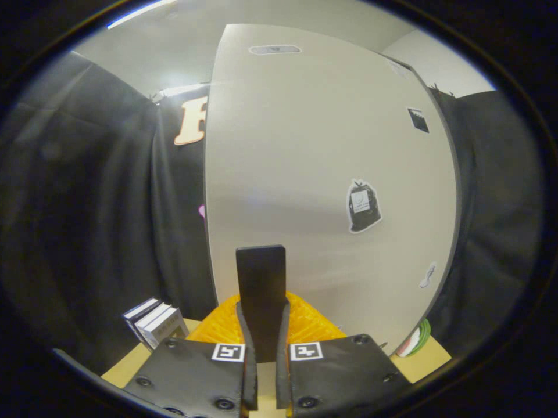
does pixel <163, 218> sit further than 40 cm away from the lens Yes.
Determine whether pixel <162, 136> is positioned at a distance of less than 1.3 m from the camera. Yes.
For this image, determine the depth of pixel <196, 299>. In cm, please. Approximately 69.8 cm.
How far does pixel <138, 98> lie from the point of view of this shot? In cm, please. Approximately 56.0 cm.
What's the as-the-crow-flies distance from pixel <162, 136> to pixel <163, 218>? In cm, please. Approximately 43.8 cm.
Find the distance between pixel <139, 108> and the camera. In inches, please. Approximately 23.1 in.
